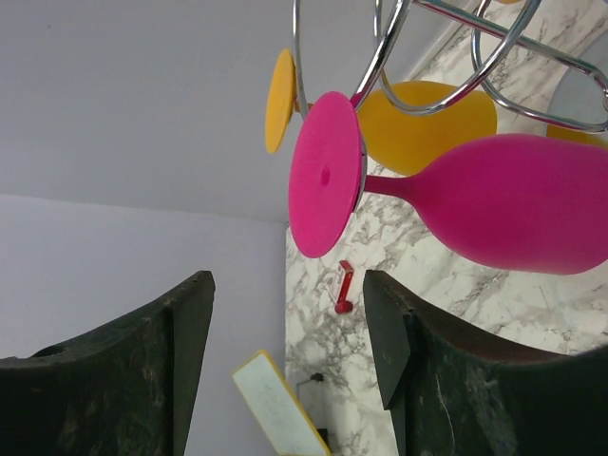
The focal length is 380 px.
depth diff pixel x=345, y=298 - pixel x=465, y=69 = 22 cm
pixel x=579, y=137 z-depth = 28 cm
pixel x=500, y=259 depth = 20 cm
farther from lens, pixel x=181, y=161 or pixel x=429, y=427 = Pixel x=181, y=161
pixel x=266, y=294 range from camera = 105 cm
